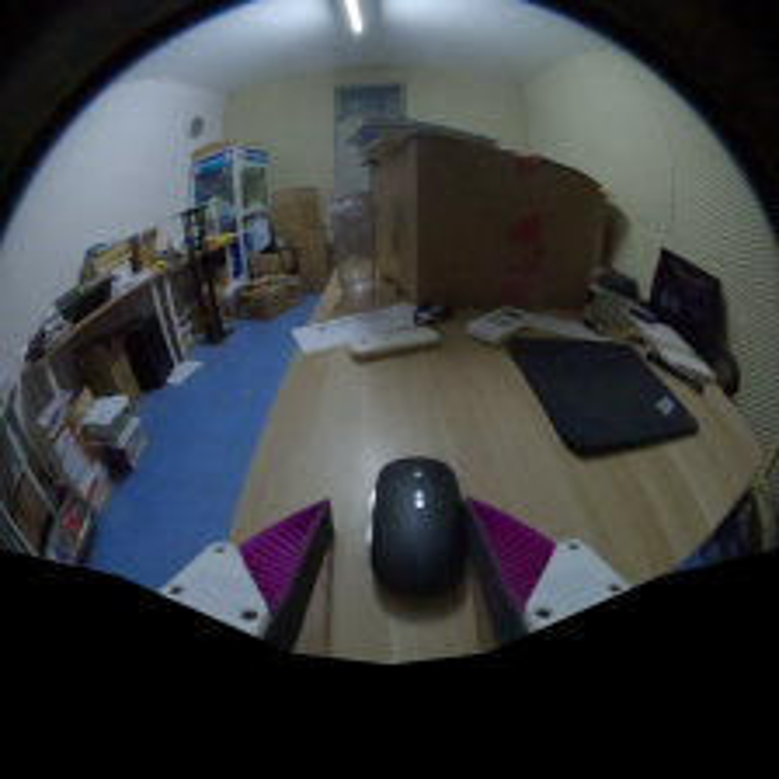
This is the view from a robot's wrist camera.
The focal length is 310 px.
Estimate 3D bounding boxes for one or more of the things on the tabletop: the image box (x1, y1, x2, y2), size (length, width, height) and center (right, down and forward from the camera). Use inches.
black computer mouse: [369, 459, 466, 595]; [2.9, 2.0, 1.7]; [0.6, 3.3, 6.4] in

